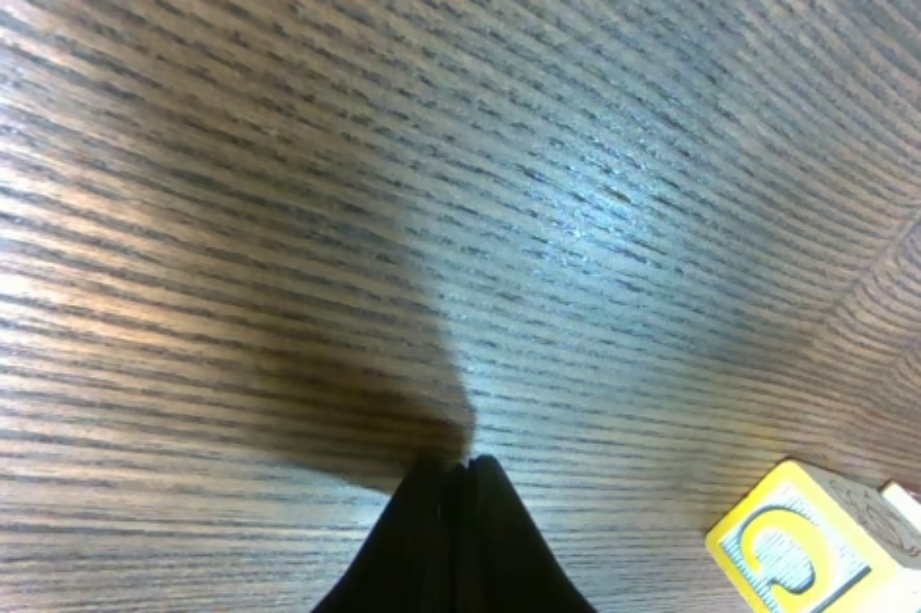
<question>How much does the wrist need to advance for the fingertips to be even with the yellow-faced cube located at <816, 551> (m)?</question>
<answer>0.020 m</answer>
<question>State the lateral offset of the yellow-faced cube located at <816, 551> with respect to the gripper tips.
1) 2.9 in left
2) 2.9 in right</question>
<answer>2) 2.9 in right</answer>
